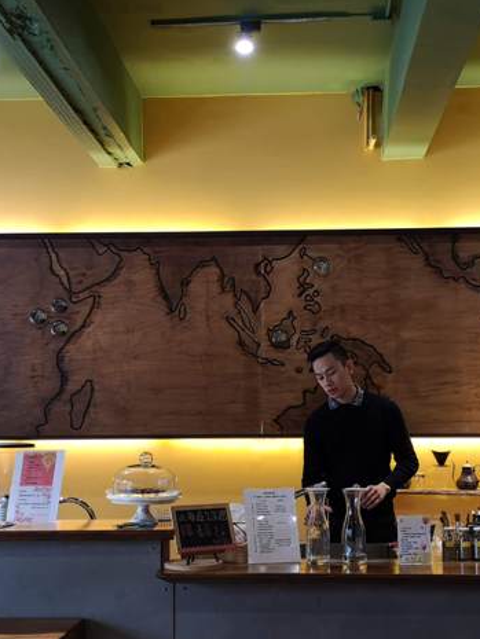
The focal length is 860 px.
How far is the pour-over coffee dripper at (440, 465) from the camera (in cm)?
491.8
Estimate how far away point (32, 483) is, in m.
3.382
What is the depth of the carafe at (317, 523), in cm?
335.4
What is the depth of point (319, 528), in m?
3.305
